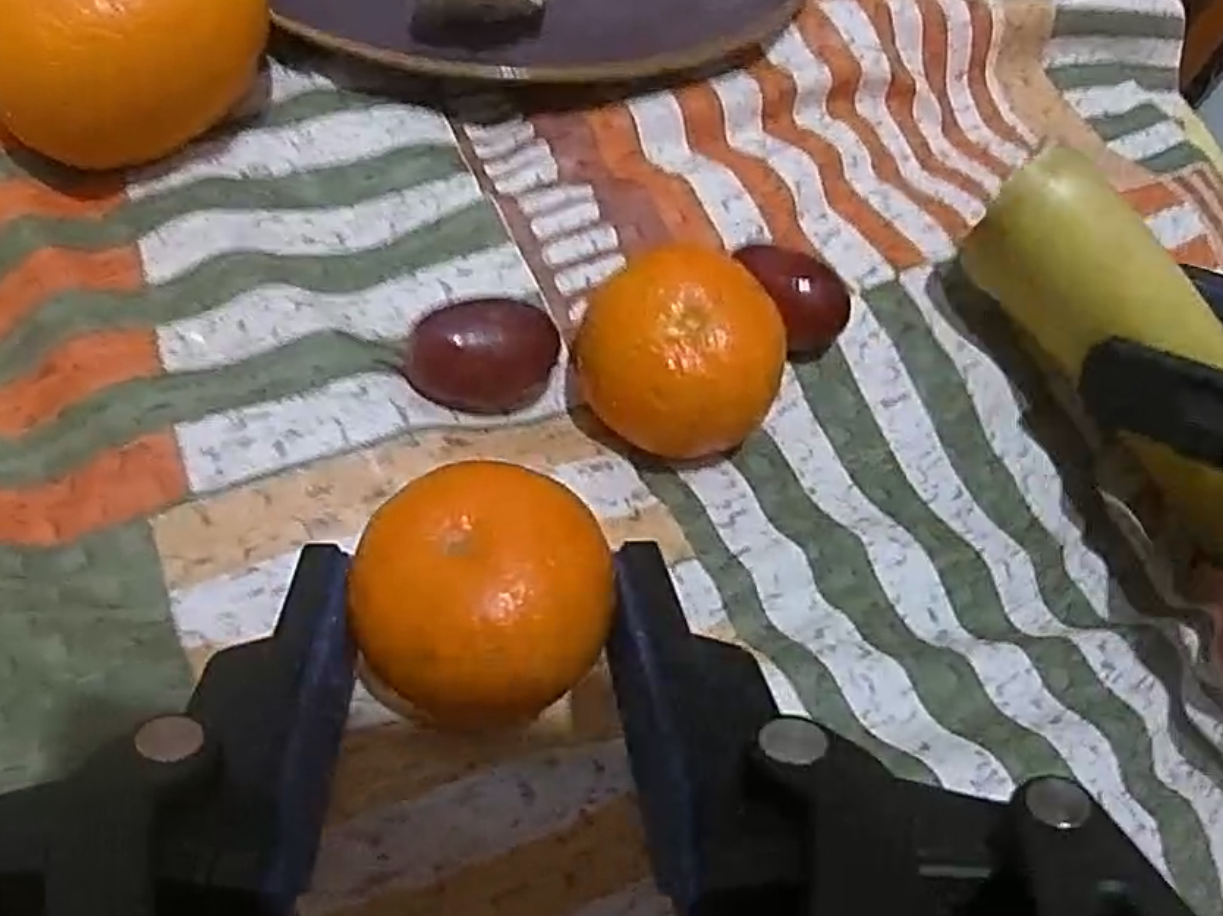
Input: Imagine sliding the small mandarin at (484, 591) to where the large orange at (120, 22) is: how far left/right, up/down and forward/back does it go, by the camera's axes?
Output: 7.0 cm left, 8.8 cm up, 5.8 cm forward
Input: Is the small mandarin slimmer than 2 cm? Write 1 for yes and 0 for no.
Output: 0
